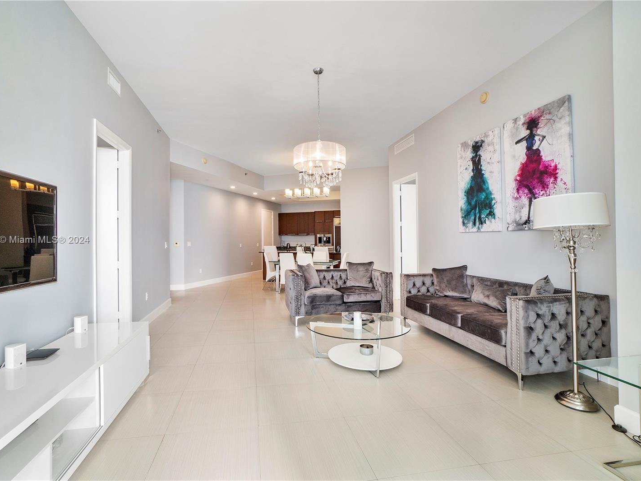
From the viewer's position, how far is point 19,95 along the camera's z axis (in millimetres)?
1898

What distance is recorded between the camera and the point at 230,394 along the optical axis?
8.19ft

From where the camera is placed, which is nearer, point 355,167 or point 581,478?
point 581,478

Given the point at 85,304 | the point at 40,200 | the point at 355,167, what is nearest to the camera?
the point at 40,200

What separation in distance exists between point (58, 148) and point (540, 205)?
143 inches

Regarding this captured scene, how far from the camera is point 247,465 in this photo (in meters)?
1.70

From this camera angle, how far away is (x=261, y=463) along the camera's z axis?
1.73m

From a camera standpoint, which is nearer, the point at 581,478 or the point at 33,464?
the point at 33,464

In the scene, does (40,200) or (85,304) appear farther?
(85,304)

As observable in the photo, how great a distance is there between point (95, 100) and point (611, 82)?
14.5ft

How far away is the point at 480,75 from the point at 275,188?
627 centimetres

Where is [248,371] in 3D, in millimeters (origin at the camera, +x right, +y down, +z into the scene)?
(-668, 1208, 2950)

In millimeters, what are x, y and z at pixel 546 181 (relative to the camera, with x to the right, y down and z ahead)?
(2161, -569, 3200)

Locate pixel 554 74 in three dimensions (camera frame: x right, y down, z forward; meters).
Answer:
(2.19, -1.56, 3.15)

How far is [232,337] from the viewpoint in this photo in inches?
156

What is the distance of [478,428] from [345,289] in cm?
292

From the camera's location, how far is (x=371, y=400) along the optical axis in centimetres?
242

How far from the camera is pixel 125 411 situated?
2.22 metres

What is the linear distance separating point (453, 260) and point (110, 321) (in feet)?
14.5

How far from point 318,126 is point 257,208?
6.37 m

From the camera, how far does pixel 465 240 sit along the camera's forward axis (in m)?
4.37

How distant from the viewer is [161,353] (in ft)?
11.0

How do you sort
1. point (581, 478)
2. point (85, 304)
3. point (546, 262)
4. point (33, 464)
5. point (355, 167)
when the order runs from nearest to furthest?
point (33, 464) → point (581, 478) → point (85, 304) → point (546, 262) → point (355, 167)
